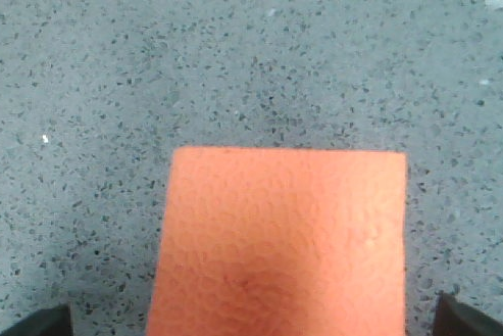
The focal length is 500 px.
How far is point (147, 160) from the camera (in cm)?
19.8
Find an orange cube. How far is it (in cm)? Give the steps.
Pixel: (279, 295)
Edges: (159, 261), (403, 281)
Size in pixels = √((403 - 159)² + (281 - 261)²) = 245 px
Real size ≈ 5.7 cm
Distance from the camera = focal length × real size / size in pixels = 500 × 5.7 / 245 = 11.6 cm
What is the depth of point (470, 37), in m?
0.193
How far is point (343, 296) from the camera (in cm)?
11.3
